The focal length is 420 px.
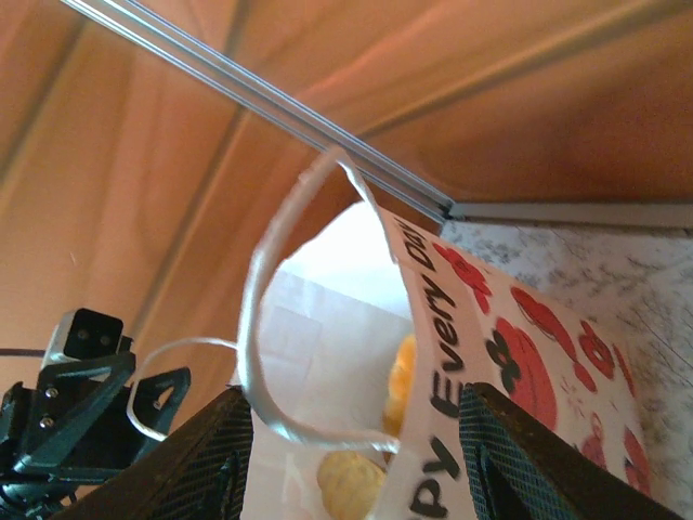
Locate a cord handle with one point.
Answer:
[256, 314]

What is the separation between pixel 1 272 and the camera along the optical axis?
1.640ft

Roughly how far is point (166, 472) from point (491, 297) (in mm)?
187

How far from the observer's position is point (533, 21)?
26.5 centimetres

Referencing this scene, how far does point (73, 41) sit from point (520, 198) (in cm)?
57.5

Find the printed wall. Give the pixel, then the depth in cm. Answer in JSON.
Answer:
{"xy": [520, 347], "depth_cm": 20.3}

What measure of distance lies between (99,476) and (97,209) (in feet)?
1.182

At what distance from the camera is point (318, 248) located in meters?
0.276

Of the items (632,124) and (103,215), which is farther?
(103,215)

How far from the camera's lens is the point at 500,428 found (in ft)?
0.236

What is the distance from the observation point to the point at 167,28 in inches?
20.20

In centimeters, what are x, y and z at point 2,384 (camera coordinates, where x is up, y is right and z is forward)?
(-14.8, -42.6, 51.4)

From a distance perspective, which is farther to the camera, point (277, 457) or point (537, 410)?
point (277, 457)

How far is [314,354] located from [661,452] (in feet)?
0.824

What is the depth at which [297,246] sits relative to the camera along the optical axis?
0.633m

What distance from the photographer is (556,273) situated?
0.428 m

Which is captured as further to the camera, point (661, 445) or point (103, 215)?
point (103, 215)

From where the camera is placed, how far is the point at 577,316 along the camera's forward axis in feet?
0.969

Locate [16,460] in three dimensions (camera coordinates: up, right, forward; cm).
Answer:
(-12.1, -20.3, 25.6)
